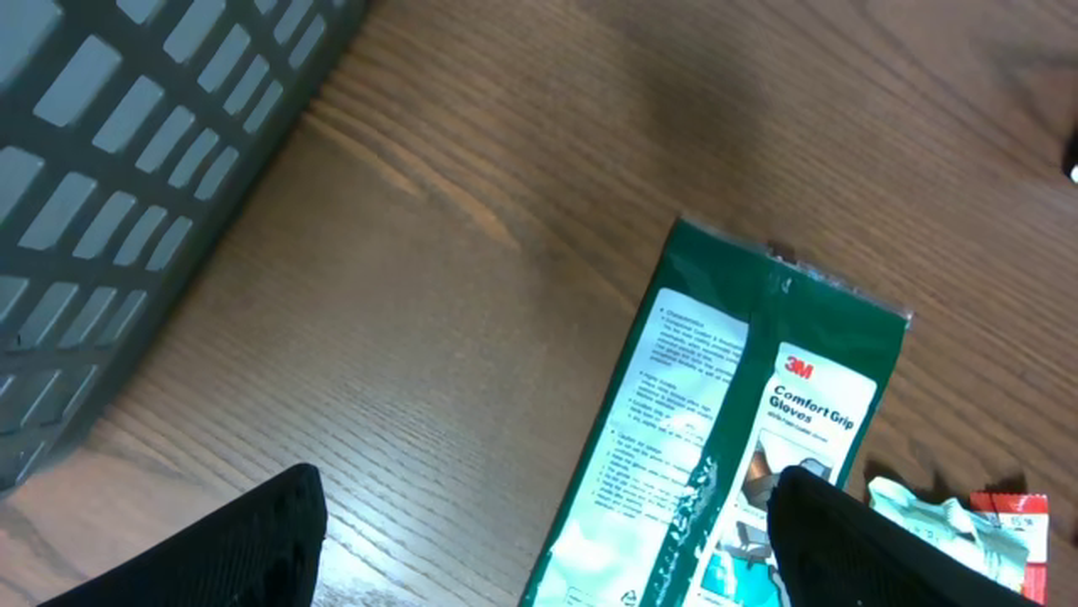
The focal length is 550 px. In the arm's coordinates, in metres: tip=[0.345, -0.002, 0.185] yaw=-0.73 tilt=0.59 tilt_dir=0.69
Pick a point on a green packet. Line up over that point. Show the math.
Green packet: at (758, 361)
Going straight down, the gripper lands at: (504, 414)
Error right in the image ~ 0.132 m
Error up in the image ~ 0.028 m
Image right, in the arm's axes = (cos(yaw), sin(yaw)) = (cos(-0.73), sin(-0.73)) = (0.745, -0.667)
Image up, in the arm's axes = (-sin(yaw), cos(yaw)) = (0.667, 0.745)
Move = error right * image right + error up * image up = 0.132 * (0.745, -0.667) + 0.028 * (0.667, 0.745) = (0.117, -0.067) m
Target = tip + move = (0.345, -0.002) + (0.117, -0.067) = (0.462, -0.069) m
Distance to move = sqrt(0.117**2 + (-0.067)**2) = 0.135 m
Lined up before moving (within 0.02 m)? 0.135 >= 0.02, so no
